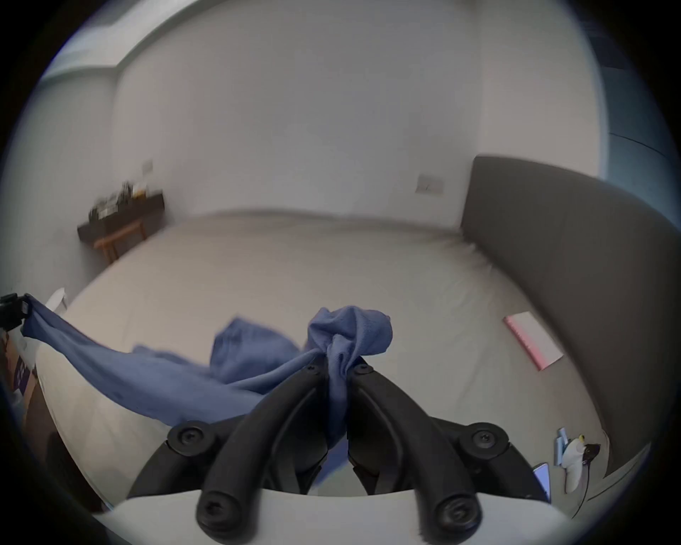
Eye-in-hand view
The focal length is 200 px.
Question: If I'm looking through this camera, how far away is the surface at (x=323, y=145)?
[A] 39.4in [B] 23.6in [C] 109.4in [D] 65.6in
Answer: [A]

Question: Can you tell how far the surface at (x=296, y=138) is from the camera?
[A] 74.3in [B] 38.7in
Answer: [B]

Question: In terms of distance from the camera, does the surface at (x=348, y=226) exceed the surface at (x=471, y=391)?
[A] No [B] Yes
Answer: [B]

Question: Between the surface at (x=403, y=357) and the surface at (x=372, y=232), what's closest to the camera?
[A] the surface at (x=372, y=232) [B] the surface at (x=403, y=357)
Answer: [B]

